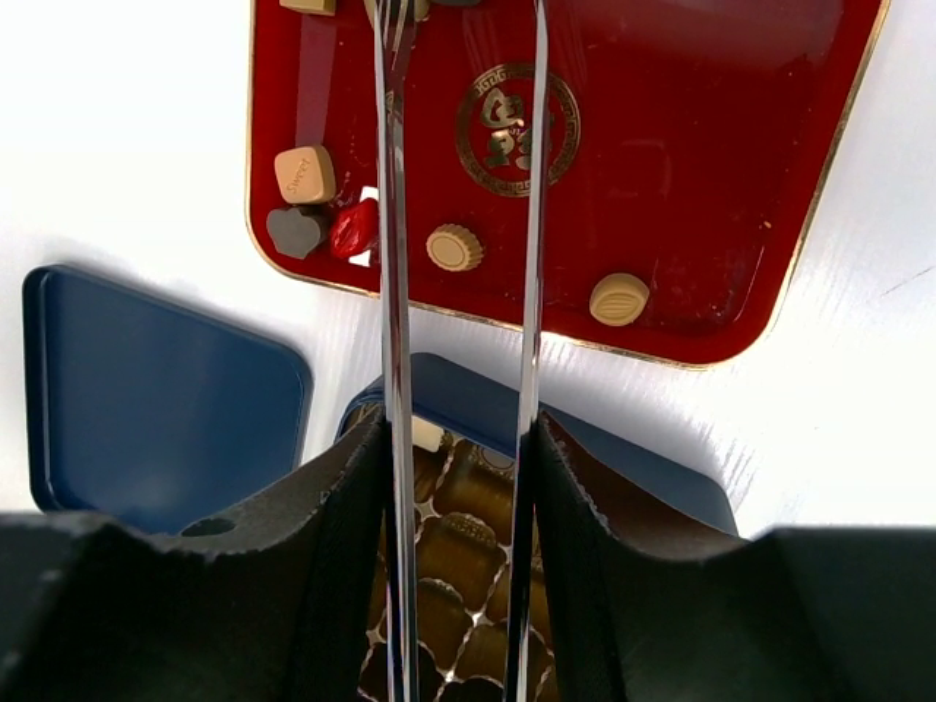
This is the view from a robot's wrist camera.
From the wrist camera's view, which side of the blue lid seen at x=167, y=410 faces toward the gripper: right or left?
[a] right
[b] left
a
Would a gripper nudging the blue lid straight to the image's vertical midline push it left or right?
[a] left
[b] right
b
